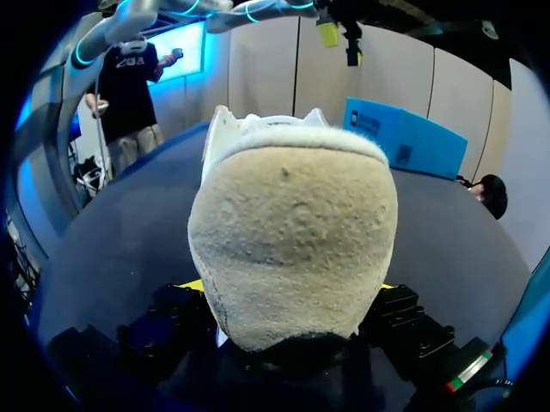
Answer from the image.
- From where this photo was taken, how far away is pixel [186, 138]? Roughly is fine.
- approx. 49 cm
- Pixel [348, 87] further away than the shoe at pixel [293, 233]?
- yep
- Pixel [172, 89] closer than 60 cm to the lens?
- nope
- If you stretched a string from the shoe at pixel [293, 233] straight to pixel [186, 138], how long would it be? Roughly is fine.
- approx. 60 cm
